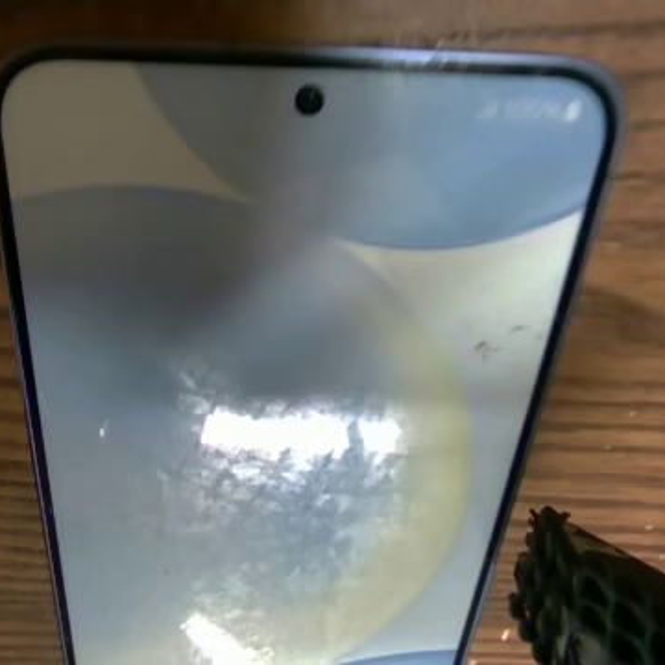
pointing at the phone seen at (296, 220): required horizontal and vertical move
0.8 centimetres to the right and 5.0 centimetres up in the tool frame.

